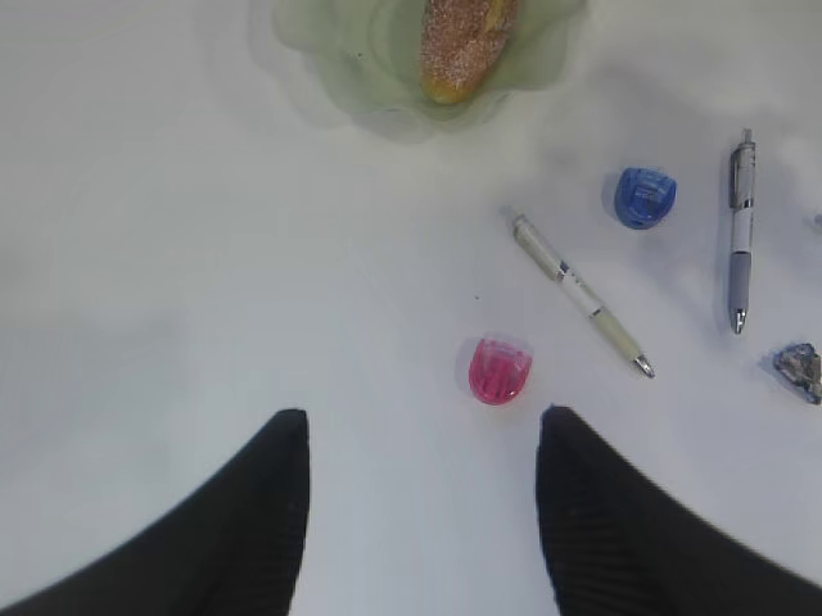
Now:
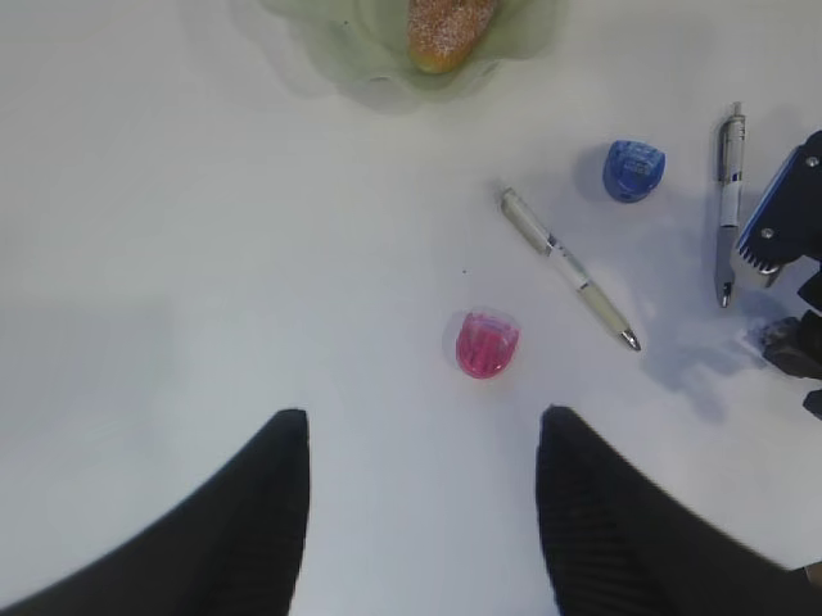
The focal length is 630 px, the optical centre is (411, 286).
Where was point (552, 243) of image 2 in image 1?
[565, 269]
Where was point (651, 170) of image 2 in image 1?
[662, 197]
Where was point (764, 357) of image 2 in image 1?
[780, 384]
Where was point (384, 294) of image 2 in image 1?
[397, 320]
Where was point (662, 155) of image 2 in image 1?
[672, 183]
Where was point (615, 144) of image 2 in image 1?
[626, 171]
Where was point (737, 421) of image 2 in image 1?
[755, 450]
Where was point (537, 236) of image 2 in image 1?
[549, 263]
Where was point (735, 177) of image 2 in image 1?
[746, 204]
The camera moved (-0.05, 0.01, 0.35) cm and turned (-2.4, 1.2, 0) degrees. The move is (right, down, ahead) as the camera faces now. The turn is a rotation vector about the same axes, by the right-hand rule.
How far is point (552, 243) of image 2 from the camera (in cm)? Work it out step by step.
Same point in image 1: (565, 269)
Lens distortion: small
Corrected for the turn = (565, 269) rotated by (2.4, -1.2, 0) degrees = (551, 243)
Parallax in x = 551 - 552 = -1 px, too small to triangulate
Depth by eye: about 43.0 cm
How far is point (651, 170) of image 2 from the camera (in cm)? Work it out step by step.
Same point in image 1: (662, 197)
Lens distortion: small
Corrected for the turn = (662, 197) rotated by (2.4, -1.2, 0) degrees = (648, 171)
Parallax in x = 648 - 651 = -3 px, too small to triangulate
Depth by eye: about 42.8 cm
